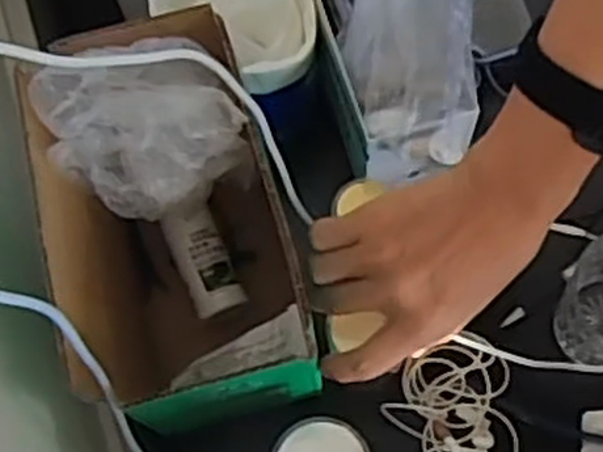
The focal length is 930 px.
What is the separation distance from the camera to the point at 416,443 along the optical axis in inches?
24.59

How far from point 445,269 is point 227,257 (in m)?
0.208

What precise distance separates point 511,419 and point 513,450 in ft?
0.073

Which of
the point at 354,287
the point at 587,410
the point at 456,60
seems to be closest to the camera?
the point at 354,287

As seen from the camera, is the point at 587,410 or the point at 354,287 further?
the point at 587,410

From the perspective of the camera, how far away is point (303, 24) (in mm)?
621

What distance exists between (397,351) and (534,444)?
0.590ft

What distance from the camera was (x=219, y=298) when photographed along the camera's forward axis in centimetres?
62.8

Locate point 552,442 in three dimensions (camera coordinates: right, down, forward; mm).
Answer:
(170, 146, 614)

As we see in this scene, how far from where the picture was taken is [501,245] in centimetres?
46.9

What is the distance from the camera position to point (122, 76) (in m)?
0.505

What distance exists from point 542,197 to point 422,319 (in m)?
0.088

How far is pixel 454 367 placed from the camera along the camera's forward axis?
0.615m

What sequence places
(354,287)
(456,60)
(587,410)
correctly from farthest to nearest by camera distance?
(587,410) → (456,60) → (354,287)

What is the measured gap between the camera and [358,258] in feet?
1.618

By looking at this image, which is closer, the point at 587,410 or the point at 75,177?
the point at 75,177

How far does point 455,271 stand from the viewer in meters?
0.476

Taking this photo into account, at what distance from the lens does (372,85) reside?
616mm

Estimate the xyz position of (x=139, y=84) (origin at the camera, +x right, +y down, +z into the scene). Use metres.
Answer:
(-0.086, -0.075, 0.508)

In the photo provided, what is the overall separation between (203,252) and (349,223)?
0.169m

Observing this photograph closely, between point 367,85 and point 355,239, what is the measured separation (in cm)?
15.8

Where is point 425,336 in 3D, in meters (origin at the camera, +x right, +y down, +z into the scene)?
(0.066, 0.059, 0.487)
